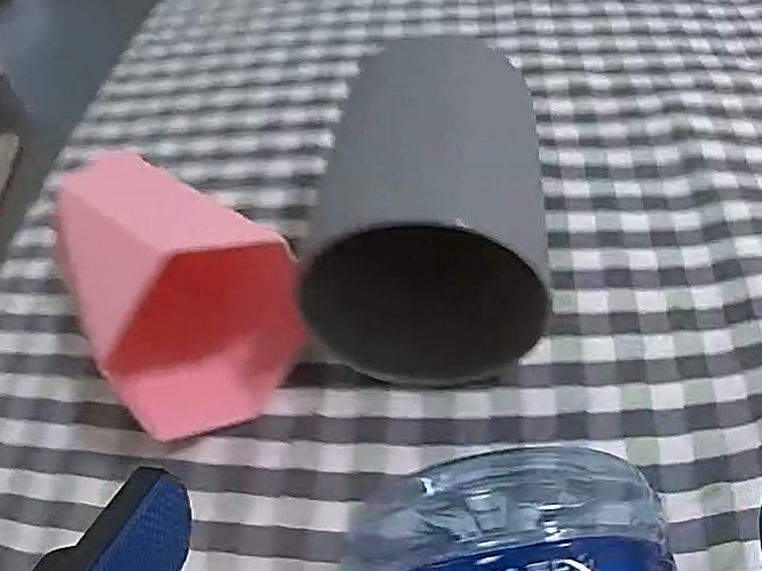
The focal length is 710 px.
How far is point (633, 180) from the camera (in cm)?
27.4
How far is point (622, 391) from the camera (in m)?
0.21
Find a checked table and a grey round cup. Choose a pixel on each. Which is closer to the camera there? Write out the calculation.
Checked table: pixel (730, 204), depth ~ 25.8 cm
Grey round cup: pixel (433, 192), depth ~ 17.3 cm
Depths: 17.3 < 25.8
Closer: grey round cup
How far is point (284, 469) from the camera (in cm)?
19.8
